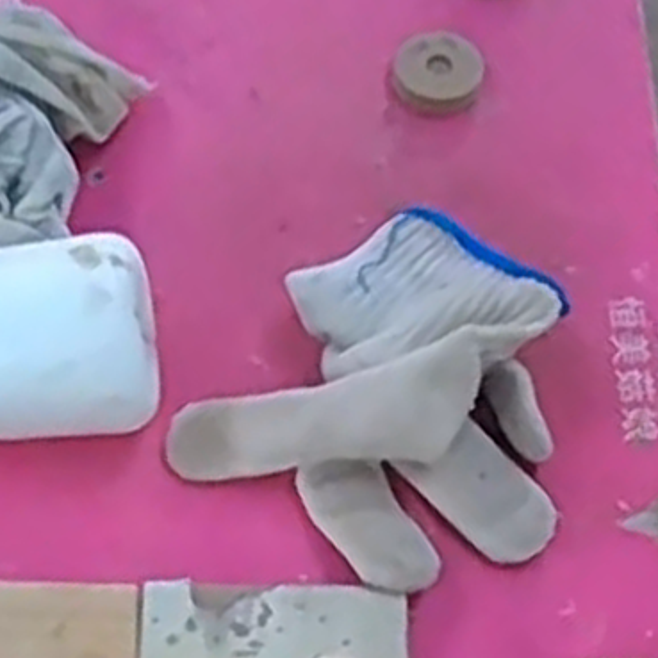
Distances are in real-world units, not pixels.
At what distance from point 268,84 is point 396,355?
159mm

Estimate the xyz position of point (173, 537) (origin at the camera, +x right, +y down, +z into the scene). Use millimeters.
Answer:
(-51, 68, 437)

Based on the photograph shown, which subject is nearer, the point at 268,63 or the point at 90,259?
the point at 90,259

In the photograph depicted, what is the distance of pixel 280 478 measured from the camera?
0.444 meters

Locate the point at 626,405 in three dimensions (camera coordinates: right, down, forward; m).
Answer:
(0.105, 0.027, 0.469)

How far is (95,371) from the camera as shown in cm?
41.5

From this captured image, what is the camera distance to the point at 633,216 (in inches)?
20.13

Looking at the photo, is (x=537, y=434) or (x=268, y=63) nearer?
(x=537, y=434)

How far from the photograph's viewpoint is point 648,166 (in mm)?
521

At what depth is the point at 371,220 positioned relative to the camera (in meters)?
0.506

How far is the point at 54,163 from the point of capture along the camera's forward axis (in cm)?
48.0

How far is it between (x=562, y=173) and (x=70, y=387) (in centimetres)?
21.5

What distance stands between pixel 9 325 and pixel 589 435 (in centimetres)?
19.6

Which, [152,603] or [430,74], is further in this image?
[430,74]

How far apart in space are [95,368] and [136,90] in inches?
5.63

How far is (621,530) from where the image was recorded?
441mm

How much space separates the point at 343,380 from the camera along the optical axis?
0.427 metres

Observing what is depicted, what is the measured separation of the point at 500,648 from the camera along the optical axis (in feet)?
1.365

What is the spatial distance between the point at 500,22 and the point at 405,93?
0.055m

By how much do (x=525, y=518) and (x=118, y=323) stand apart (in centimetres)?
14.4

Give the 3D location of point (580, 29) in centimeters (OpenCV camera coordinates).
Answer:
(10.3, -12.1, 55.9)
